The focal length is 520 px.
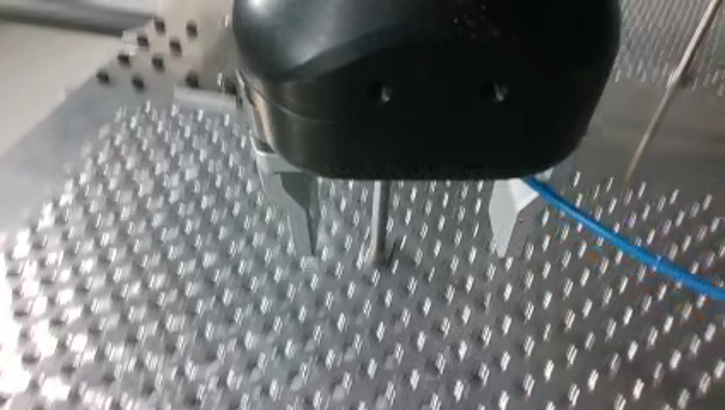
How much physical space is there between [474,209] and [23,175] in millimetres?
279

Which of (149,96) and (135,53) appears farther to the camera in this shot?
(135,53)

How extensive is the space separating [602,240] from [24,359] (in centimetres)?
30.3

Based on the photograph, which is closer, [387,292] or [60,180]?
[387,292]

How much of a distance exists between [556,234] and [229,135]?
221 millimetres

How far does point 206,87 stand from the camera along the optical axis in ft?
1.270

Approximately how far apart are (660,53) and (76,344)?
48.6cm

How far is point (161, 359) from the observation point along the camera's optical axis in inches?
9.48

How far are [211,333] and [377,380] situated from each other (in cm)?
8.3

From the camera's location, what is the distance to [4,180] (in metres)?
0.319

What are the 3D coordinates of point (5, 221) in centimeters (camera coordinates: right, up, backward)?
(-20.6, 0.0, -29.5)

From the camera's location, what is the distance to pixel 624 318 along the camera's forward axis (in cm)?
26.4

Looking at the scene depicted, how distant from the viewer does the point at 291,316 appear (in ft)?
0.848

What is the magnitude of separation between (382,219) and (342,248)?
3.6 cm

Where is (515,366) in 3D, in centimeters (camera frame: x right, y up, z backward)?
(6.9, -6.8, -24.4)

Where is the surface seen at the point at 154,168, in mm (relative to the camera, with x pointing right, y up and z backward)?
(-136, 34, -332)

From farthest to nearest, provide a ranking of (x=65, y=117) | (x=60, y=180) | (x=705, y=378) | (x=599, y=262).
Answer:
1. (x=65, y=117)
2. (x=60, y=180)
3. (x=599, y=262)
4. (x=705, y=378)

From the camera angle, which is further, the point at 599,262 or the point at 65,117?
the point at 65,117

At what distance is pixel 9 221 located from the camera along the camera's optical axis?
29.5 cm

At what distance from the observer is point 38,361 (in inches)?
9.38

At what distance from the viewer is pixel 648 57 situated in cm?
44.6

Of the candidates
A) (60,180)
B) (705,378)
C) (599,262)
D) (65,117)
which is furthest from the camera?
(65,117)

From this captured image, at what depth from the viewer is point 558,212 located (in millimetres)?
314
